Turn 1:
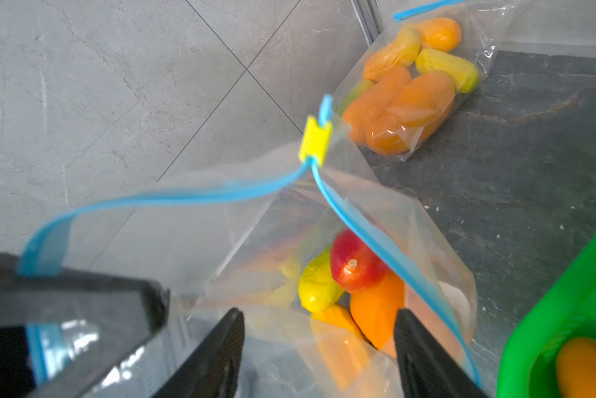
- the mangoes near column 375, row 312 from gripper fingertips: 18.7 cm
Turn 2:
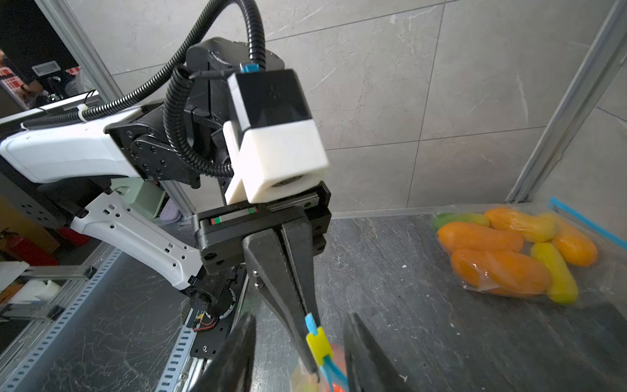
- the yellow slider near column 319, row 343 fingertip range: 3.1 cm
